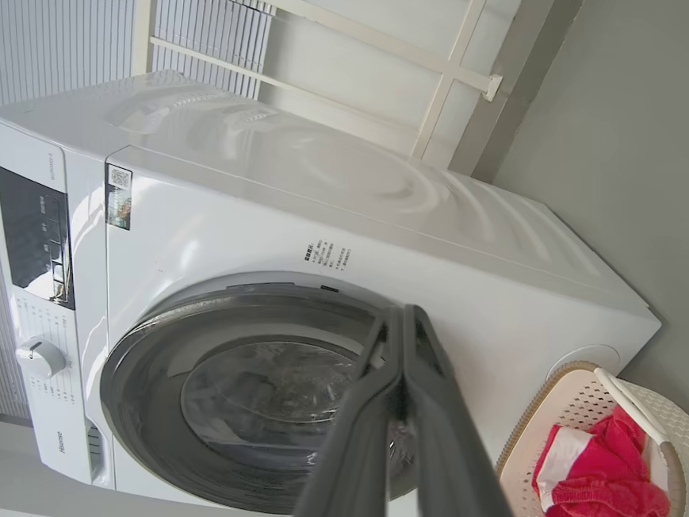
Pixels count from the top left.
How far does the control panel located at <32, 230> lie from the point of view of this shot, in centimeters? Its depth is about 50.4 cm.
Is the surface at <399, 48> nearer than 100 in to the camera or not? Yes
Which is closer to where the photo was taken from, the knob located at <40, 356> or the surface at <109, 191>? The surface at <109, 191> is closer.
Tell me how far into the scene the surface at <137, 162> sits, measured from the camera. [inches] Close to 17.7 in.
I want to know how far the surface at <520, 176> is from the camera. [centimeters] 112.2 cm.
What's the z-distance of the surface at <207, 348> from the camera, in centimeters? Approximately 52.0 cm.
